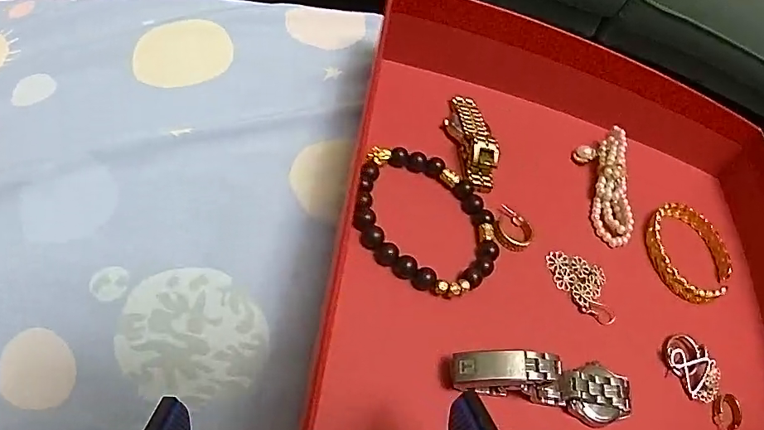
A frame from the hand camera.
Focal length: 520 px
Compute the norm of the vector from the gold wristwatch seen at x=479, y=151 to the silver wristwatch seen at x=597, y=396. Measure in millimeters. 111
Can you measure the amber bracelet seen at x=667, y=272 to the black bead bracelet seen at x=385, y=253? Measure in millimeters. 139
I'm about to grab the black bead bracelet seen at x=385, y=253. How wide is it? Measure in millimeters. 62
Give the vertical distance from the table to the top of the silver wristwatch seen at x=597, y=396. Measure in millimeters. 18
